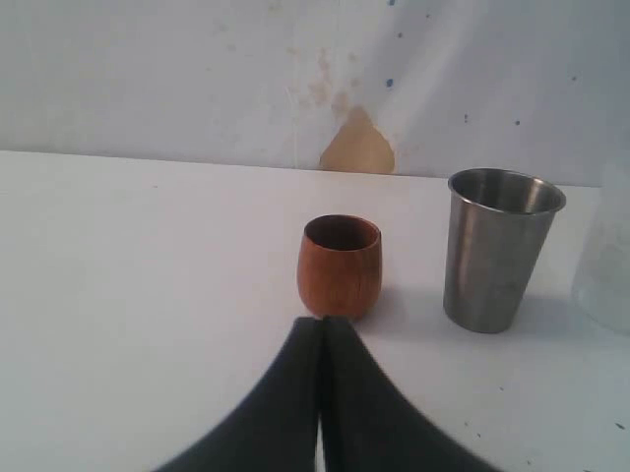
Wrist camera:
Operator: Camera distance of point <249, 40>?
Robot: 63.9 cm or so.
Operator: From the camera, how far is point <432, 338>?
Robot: Approximately 39.5 cm.
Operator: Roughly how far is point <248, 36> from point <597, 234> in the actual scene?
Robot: It comes to 46.6 cm.
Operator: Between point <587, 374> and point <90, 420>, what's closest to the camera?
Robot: Point <90, 420> is nearer.
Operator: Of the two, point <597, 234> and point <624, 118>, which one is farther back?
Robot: Point <624, 118>, by depth.
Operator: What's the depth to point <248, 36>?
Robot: Somewhere near 63.7 cm.
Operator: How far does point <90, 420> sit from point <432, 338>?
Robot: That's roughly 25.6 cm.
